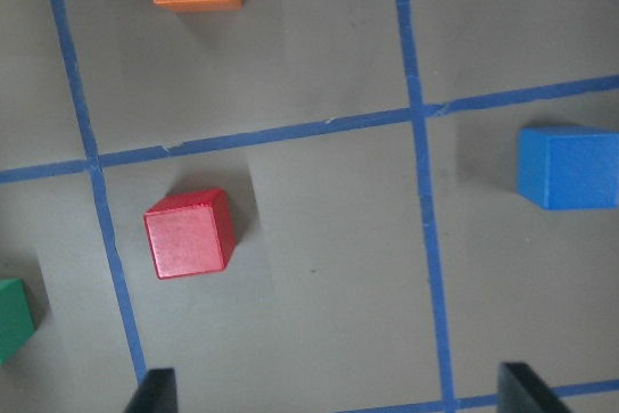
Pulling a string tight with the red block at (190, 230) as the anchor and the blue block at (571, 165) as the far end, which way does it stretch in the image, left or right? right
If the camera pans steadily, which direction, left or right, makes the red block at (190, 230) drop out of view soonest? right
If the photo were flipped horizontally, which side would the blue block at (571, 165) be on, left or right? left
